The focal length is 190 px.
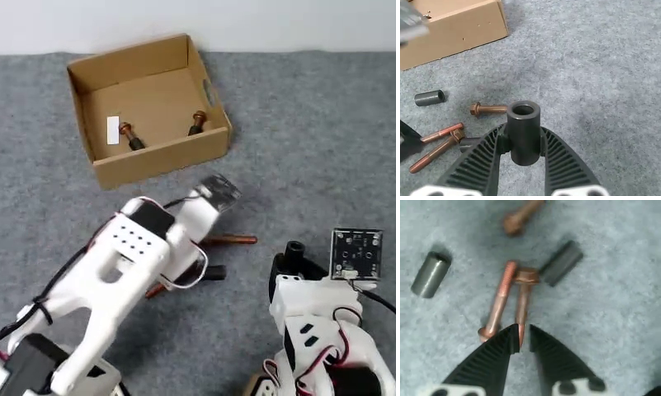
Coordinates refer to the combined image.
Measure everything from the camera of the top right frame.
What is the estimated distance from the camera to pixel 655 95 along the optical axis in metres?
0.243

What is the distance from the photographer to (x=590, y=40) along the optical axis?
11.67 inches

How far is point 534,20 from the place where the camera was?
333 millimetres

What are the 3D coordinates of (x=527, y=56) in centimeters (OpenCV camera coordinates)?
(-0.5, -6.4, 30.0)

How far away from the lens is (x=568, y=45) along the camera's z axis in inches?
11.72

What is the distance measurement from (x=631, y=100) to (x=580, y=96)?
6.4 centimetres

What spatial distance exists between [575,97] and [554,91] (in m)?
0.030

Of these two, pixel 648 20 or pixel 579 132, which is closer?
pixel 579 132

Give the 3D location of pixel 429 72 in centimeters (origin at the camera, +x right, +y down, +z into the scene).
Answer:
(-16.0, -4.0, 31.2)

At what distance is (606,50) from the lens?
0.285m

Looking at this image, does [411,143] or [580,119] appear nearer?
[411,143]

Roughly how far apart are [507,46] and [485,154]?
243 mm

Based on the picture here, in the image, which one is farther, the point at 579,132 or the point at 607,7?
the point at 607,7

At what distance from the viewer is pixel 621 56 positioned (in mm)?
276

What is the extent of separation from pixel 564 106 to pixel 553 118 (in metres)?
0.022

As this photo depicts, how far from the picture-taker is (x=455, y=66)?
1.020ft

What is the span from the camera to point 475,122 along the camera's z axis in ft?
0.857
